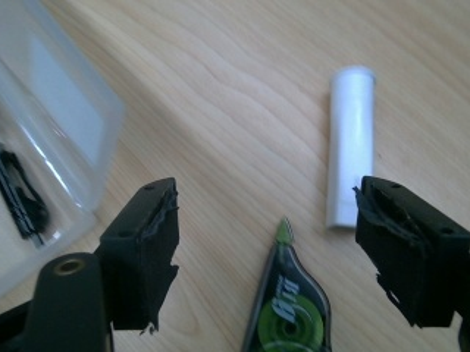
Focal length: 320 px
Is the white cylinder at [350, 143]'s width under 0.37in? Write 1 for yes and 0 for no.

0

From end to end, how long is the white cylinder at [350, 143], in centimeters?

roughly 8.9cm

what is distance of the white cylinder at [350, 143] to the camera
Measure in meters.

roughly 0.168m

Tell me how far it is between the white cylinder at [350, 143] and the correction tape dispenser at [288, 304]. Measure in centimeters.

roughly 8.8cm

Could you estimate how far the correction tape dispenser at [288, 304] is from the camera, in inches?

roughly 5.9in

